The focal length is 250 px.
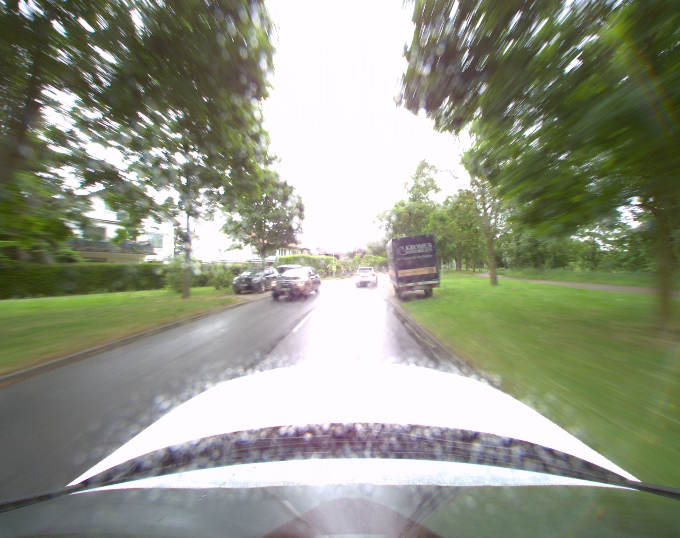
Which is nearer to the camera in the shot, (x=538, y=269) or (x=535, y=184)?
(x=535, y=184)

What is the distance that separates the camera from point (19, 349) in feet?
14.9

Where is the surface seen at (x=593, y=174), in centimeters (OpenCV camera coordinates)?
(479, -177, 490)

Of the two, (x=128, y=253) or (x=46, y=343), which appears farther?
(x=128, y=253)

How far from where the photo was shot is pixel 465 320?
6359 mm

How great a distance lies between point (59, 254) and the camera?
1588 cm

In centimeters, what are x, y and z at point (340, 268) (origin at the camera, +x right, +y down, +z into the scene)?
(-63, 11, 3770)

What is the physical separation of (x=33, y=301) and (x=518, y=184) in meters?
17.3

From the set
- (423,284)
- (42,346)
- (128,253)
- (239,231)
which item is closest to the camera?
(42,346)

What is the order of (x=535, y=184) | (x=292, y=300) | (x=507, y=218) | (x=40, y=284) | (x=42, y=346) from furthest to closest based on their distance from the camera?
(x=40, y=284), (x=292, y=300), (x=507, y=218), (x=42, y=346), (x=535, y=184)

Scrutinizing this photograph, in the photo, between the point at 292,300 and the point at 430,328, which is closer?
the point at 430,328

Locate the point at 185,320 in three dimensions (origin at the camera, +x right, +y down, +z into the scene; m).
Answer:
(-4.65, 1.52, 7.41)

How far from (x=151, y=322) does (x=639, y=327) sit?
34.8ft

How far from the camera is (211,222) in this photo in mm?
15958

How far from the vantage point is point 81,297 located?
1292cm

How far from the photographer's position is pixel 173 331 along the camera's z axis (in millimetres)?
6432

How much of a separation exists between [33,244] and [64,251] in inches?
373

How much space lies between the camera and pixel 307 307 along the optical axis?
9905 millimetres

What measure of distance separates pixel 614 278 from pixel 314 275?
17573 mm

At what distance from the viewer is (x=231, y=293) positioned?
50.8ft

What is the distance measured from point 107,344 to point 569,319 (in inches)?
376

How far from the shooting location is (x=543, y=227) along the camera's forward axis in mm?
5475

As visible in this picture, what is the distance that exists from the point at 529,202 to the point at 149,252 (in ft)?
104
